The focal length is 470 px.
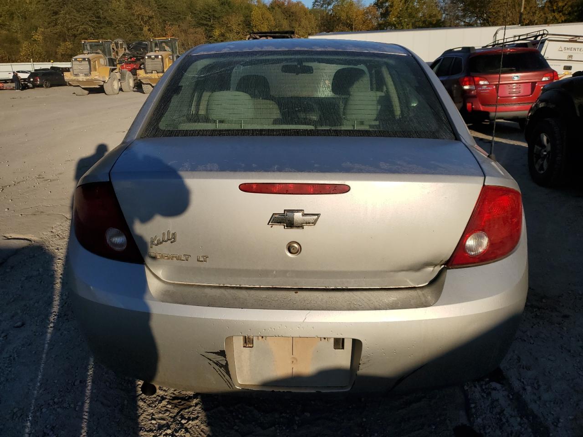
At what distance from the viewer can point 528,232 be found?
436 cm

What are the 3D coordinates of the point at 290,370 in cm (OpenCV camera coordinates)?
(0, 55, 168)

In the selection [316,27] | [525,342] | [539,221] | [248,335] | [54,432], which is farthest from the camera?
[316,27]

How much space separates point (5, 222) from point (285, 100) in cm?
388

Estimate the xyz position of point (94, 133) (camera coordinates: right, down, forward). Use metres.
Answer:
(-4.47, -1.93, 10.60)

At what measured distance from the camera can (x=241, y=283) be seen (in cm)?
167

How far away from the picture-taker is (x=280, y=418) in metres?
2.14

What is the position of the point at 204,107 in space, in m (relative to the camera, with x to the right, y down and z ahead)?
(-0.42, -0.54, 2.26)

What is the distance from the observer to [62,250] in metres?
3.98

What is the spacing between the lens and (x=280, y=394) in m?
1.75

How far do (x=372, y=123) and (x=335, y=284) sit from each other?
828mm

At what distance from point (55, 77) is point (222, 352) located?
3465cm

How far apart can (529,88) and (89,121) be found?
11.0 meters

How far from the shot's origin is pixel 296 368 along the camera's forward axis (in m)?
1.67

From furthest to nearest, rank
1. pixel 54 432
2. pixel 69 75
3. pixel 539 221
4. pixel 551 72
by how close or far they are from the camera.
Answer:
pixel 69 75 → pixel 551 72 → pixel 539 221 → pixel 54 432

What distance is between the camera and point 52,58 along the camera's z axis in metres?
52.5

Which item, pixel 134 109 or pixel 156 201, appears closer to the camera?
pixel 156 201

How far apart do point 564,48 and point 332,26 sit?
197 feet

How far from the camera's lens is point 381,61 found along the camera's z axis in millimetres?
2529

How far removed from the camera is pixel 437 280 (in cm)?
165

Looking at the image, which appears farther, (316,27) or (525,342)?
(316,27)

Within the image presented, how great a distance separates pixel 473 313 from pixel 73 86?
105 ft

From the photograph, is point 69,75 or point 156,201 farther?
point 69,75
